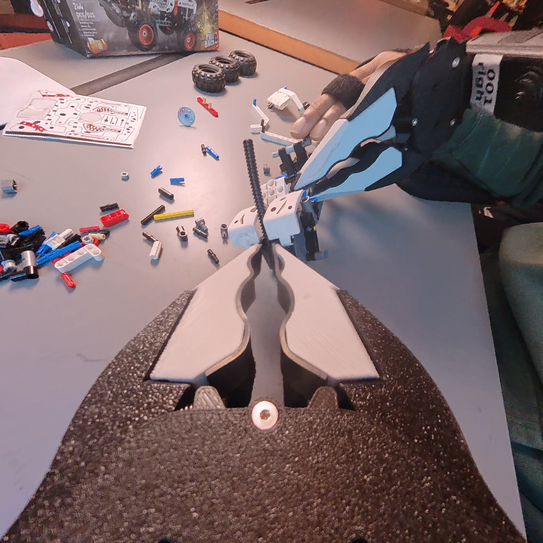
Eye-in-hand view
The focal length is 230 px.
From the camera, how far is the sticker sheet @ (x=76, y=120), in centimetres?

28.9 centimetres

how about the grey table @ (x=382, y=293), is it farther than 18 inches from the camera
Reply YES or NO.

NO

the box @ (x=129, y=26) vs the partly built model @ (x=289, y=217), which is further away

the box

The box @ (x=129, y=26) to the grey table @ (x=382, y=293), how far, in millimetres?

589 millimetres

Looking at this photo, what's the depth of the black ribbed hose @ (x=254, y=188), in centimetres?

15.1 centimetres

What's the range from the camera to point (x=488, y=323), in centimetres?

23.5 centimetres

